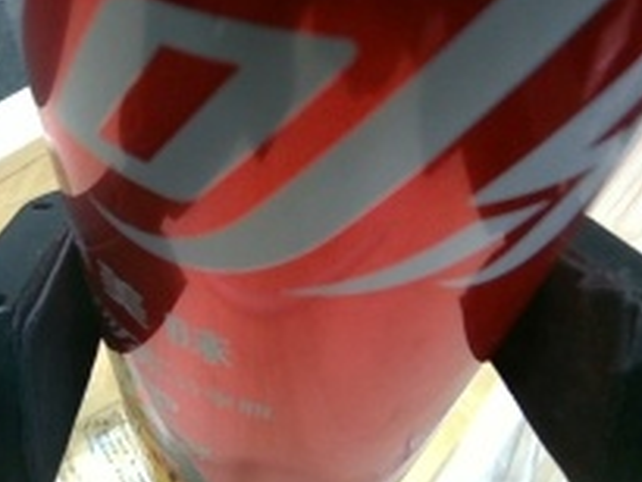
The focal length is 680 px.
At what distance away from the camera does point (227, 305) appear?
0.200 feet

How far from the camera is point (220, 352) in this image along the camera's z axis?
0.221 ft

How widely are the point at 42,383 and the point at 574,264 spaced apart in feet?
0.202

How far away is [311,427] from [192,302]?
0.025 meters

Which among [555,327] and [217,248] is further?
[555,327]

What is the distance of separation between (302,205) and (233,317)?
17mm

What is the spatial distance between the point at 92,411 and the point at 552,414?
25.5 cm

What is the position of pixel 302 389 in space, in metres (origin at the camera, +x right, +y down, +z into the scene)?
(-0.002, 0.015, 0.072)

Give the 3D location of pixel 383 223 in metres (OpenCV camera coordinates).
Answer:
(0.005, -0.001, 0.053)

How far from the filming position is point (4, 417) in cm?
6.9

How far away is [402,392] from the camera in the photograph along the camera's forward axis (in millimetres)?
77

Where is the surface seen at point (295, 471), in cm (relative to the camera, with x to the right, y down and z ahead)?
(-0.3, 2.8, 8.7)

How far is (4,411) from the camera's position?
2.69 inches

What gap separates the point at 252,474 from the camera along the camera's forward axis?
8.8cm

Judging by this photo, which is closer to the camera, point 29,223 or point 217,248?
point 217,248

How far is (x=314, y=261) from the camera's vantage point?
56mm

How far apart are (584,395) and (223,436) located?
0.041 m

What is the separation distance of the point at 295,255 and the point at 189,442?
4.3cm

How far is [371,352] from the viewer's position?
0.222 ft

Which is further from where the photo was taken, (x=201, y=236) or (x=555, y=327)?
(x=555, y=327)

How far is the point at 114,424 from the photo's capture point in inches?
11.73
